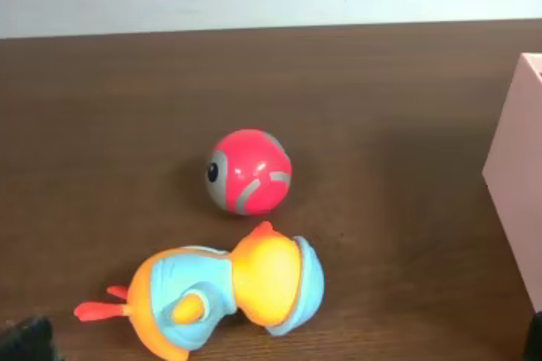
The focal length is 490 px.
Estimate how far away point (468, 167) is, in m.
0.39
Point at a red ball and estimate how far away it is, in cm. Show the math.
Pixel: (250, 166)
Opposite edges: (249, 130), (249, 214)
Size in pixels = 214 - 130 = 84 px
True size ≈ 5.5 cm
Distance = focal length · true size / size in pixels = 490 · 5.5 / 84 = 32.1 cm
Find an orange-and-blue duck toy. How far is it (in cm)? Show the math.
Pixel: (196, 282)
Opposite edges: (185, 246), (211, 333)
Size in pixels = √((211 - 185)² + (333 - 246)²) = 91 px
True size ≈ 4.5 cm
Distance = focal length · true size / size in pixels = 490 · 4.5 / 91 = 24.2 cm
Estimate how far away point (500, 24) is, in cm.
62.1
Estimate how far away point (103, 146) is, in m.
0.41
